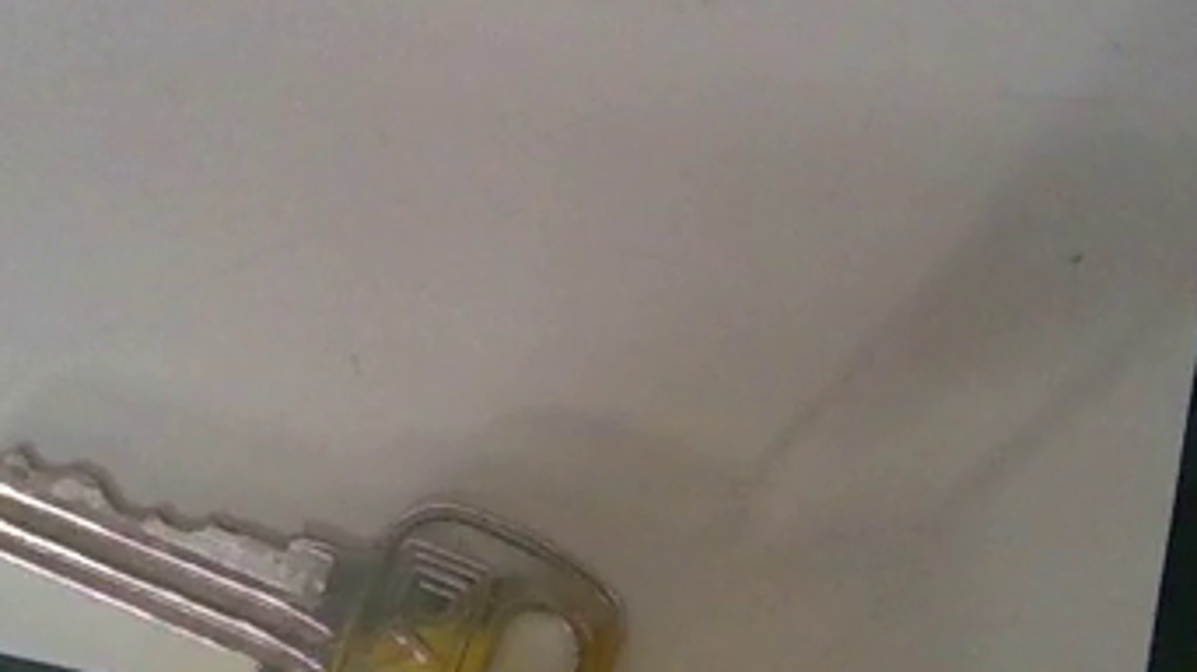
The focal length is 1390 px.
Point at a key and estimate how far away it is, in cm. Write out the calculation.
Position in the image: (414, 610)
Opposite edges: (48, 576), (617, 651)
Size in the image = √((617 - 48)² + (651 - 576)²) = 574 px
True size ≈ 4.4 cm
Distance = focal length × true size / size in the image = 1390 × 4.4 / 574 = 10.7 cm
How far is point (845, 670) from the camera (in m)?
0.100
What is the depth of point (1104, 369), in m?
0.099
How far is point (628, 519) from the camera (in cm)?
10.3
